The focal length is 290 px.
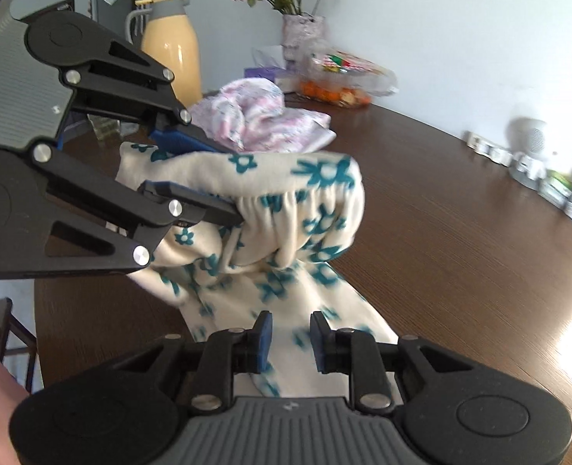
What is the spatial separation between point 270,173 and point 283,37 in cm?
78.4

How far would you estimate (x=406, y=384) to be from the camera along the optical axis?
70 millimetres

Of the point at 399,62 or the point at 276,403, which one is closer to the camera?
the point at 276,403

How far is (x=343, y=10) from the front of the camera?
2.044ft

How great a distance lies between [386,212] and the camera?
31.7 cm

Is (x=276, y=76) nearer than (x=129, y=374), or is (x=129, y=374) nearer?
(x=129, y=374)

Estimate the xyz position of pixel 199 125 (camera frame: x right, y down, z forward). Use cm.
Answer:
(-12.7, -15.8, 39.2)

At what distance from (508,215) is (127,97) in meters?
0.447

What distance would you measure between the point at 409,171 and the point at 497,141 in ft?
0.990

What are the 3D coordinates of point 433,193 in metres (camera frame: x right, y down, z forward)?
(0.200, -0.055, 0.356)

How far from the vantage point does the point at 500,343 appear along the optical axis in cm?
18.1

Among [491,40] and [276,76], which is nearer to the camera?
[491,40]

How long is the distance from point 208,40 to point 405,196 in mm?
1407

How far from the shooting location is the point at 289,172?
0.142 meters

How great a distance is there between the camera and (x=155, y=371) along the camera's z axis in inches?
2.55

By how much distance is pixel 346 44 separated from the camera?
678mm

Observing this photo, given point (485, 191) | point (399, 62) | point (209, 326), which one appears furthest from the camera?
point (399, 62)

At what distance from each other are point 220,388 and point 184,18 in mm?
707

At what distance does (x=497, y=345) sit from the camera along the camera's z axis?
0.180 m

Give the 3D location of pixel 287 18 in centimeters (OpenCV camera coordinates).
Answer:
(0.0, -60.9, 66.1)

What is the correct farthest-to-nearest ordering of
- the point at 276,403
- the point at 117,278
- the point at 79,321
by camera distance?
the point at 117,278, the point at 79,321, the point at 276,403

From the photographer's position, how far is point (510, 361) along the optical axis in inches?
6.57
